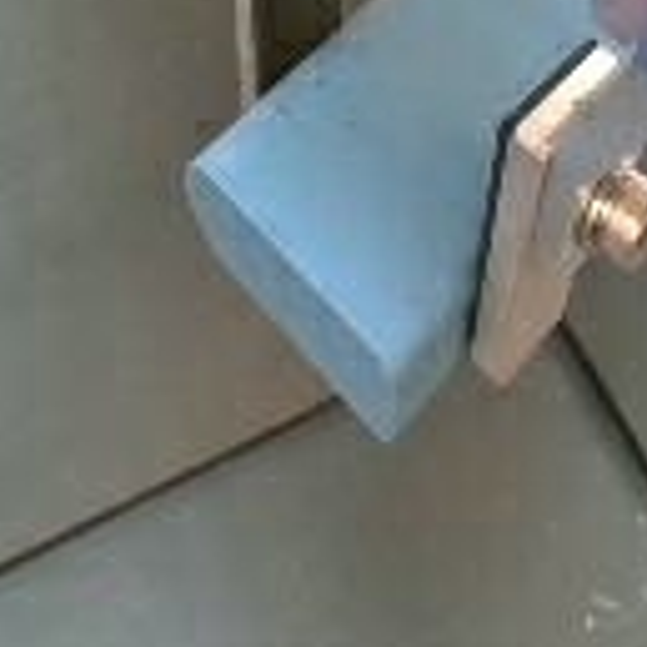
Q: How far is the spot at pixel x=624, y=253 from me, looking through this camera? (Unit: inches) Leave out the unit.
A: 4.3
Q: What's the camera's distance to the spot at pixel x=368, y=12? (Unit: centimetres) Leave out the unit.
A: 16.0
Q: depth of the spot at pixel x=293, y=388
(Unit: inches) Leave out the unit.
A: 12.7
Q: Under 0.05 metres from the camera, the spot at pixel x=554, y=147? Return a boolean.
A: false
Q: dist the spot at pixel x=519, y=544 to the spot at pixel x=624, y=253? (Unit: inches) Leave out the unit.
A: 8.5
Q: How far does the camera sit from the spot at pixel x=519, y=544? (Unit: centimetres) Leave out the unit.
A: 30.8
